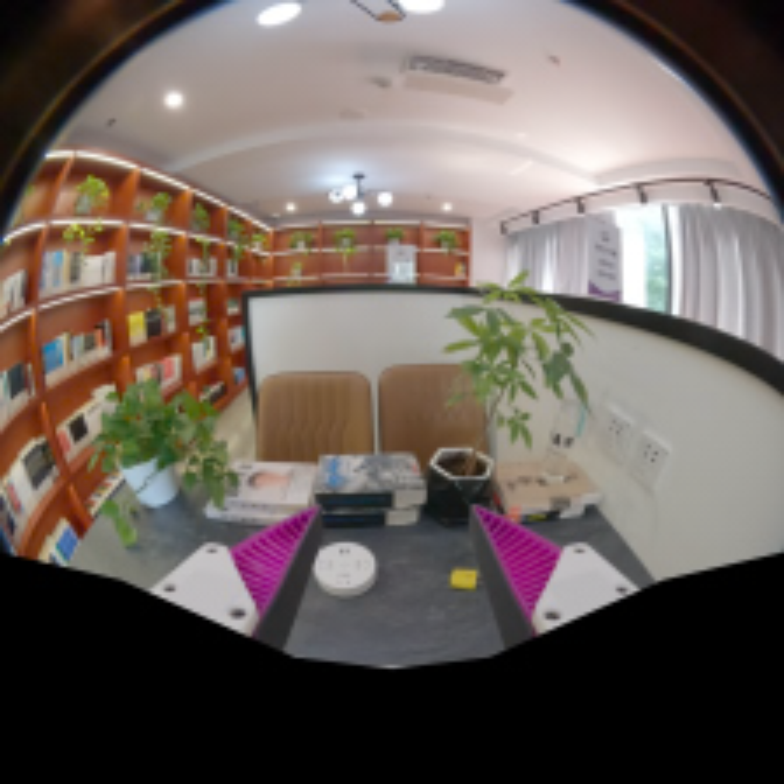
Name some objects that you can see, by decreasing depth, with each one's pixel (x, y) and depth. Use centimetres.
- green potted plant: [442, 239]; 436.2 cm
- green potted plant: [393, 236]; 431.5 cm
- green potted plant: [302, 243]; 429.9 cm
- green potted plant: [201, 222]; 209.7 cm
- brown chair: [414, 407]; 111.7 cm
- brown chair: [299, 414]; 104.0 cm
- book: [376, 477]; 56.8 cm
- book: [519, 491]; 56.7 cm
- book: [267, 491]; 56.3 cm
- book: [334, 516]; 53.3 cm
- white plant pot: [162, 491]; 52.6 cm
- white wall socket: [617, 432]; 49.9 cm
- green potted plant: [145, 435]; 43.8 cm
- white round device: [348, 568]; 41.7 cm
- yellow block: [460, 579]; 40.7 cm

